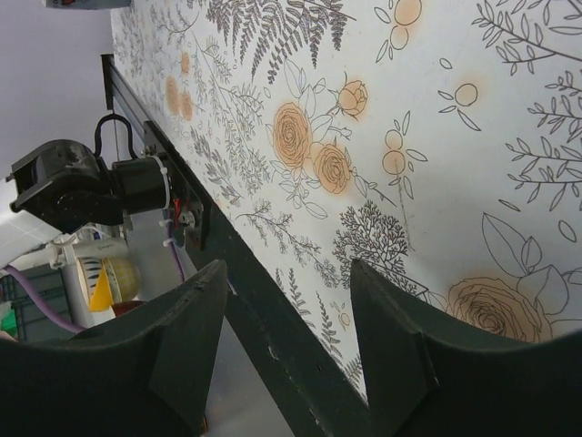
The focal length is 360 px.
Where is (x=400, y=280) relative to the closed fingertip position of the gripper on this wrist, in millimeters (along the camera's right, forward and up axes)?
(55, 25, -9)

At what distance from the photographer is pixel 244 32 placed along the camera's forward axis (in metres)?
0.239

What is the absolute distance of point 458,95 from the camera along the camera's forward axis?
13.1 cm

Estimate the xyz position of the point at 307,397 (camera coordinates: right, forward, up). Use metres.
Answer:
(0.013, 0.276, -0.136)

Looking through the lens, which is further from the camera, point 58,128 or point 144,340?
point 58,128

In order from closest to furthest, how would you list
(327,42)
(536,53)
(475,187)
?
(536,53), (475,187), (327,42)

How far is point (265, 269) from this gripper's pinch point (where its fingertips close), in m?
0.142

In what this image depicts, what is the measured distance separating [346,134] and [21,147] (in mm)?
646

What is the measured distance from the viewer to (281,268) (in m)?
0.266

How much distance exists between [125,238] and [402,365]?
0.863 m

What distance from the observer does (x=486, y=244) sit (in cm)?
13.5

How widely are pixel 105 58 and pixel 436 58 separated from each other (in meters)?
0.616

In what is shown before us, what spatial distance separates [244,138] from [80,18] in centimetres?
45.8

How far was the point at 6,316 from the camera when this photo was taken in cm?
223.1

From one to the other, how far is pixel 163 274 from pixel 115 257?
27.1cm

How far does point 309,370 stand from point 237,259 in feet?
0.385

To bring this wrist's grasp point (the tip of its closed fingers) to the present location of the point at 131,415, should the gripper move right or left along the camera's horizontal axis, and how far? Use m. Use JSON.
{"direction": "left", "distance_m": 0.028}

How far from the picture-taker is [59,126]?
613 mm

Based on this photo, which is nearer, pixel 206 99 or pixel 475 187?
pixel 475 187

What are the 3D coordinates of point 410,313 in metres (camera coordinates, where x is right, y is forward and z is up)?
(0.030, 0.089, -0.023)

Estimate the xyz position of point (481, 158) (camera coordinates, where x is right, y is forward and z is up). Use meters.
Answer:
(0.069, 0.130, 0.023)

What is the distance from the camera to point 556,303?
0.393 feet

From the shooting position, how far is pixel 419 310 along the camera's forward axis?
9.1 centimetres

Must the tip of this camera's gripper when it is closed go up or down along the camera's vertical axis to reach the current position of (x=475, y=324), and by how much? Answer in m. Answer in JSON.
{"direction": "down", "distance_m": 0.023}

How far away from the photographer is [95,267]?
0.737 meters

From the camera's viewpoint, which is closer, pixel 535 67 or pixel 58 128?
pixel 535 67

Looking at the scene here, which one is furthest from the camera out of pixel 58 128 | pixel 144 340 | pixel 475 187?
pixel 58 128
